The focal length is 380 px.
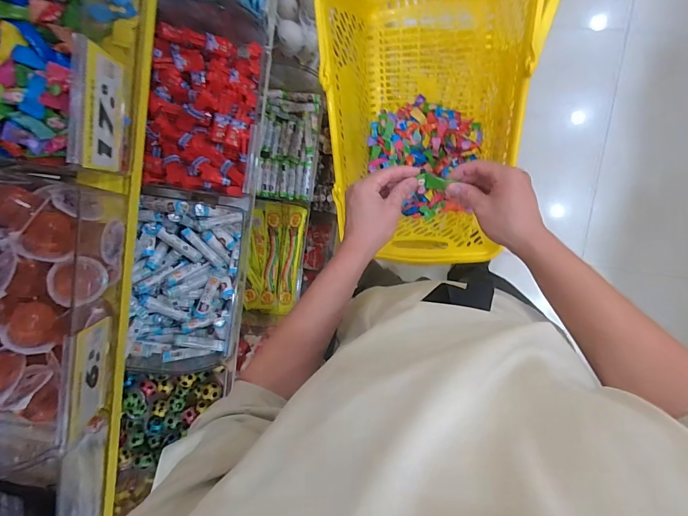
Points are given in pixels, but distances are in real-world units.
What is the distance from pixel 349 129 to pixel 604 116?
1.07m

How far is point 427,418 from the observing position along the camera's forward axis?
0.734 ft

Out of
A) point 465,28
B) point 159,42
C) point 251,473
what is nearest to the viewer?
point 251,473

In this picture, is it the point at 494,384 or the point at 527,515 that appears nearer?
the point at 527,515

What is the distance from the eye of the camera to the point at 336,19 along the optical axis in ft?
2.00

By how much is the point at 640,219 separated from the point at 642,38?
587mm

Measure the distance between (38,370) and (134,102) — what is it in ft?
0.96

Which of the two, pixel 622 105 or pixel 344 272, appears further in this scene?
pixel 622 105

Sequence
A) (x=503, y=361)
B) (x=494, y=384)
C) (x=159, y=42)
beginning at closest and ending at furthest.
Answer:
(x=494, y=384), (x=503, y=361), (x=159, y=42)

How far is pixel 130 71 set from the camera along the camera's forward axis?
1.284 ft

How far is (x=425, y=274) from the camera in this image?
1357mm

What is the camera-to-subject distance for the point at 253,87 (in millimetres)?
604

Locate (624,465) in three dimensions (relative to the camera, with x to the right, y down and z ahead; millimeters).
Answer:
(146, 108, 198)

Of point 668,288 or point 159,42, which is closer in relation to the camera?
point 159,42

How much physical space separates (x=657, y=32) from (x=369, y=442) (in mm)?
1642

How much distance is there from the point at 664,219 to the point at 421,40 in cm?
109.2

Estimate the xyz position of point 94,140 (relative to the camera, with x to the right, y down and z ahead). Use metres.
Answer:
(-0.218, -0.103, 0.334)

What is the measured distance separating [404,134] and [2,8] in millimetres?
635

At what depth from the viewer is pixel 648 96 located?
1249 millimetres

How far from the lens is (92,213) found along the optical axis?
1.298ft

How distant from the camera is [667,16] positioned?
47.40 inches

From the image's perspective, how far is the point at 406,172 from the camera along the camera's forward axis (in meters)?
0.49

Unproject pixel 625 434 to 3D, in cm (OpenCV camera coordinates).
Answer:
(16.0, 10.0, 21.7)
